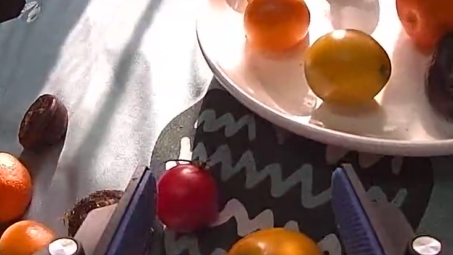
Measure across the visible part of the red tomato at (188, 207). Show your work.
True size ~ 3.4 cm
Edges: (188, 159), (188, 233)
Apparent size = 233 - 159 = 74 px
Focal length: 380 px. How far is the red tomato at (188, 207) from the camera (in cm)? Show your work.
Distance = focal length * true size / apparent size = 380 * 3.4 / 74 = 17.5 cm
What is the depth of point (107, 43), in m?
0.302
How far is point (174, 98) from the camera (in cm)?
23.6
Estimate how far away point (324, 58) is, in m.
0.173
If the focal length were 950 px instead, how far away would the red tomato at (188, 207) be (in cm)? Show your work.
Distance = focal length * true size / apparent size = 950 * 3.4 / 74 = 43.6 cm
